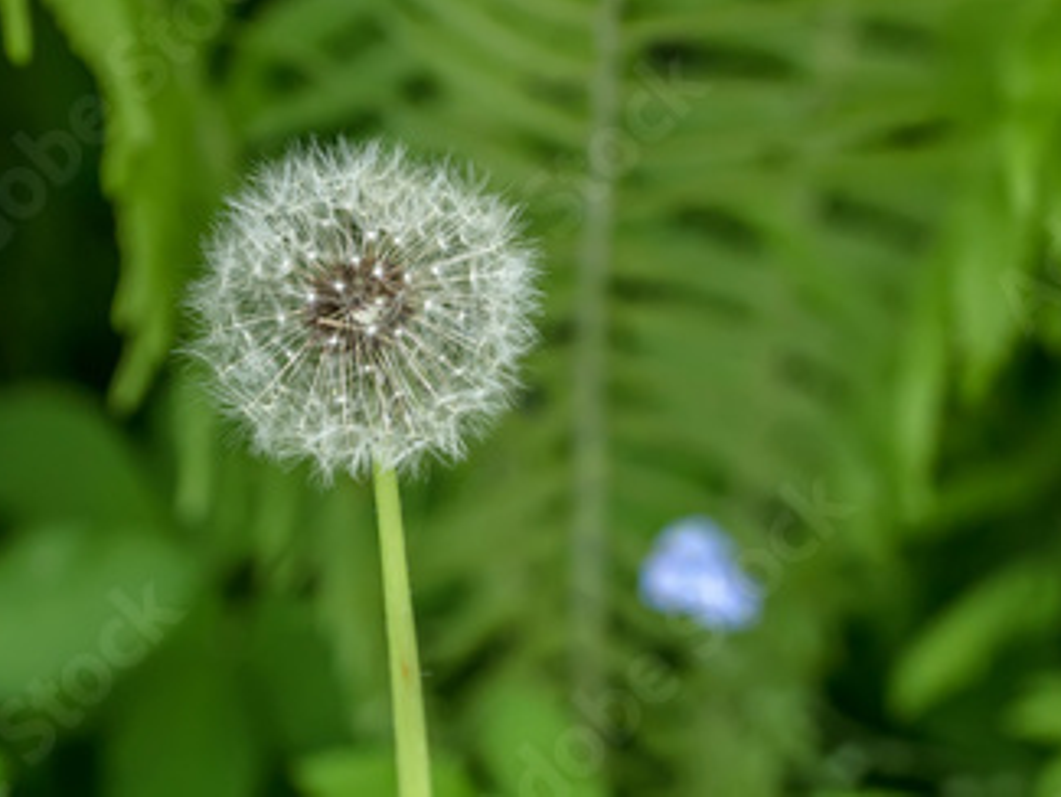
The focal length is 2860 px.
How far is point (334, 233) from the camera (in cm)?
35.6
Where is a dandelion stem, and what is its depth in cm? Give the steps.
Position in the image: (403, 641)
Opposite edges: (377, 462), (416, 795)
Span in pixels = √((416 − 377)² + (795 − 462)²) = 335 px
Physical span ≈ 4.0 cm
Depth = focal length × physical span / span in pixels = 2860 × 4.0 / 335 = 34.1 cm
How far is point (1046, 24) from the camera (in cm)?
48.7
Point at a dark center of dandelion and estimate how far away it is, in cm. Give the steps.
Position in the image: (357, 305)
Opposite edges: (308, 328), (406, 282)
Span in pixels = √((406 − 308)² + (328 − 282)²) = 108 px
Physical span ≈ 1.3 cm
Depth = focal length × physical span / span in pixels = 2860 × 1.3 / 108 = 34.4 cm
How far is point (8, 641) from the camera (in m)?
0.465
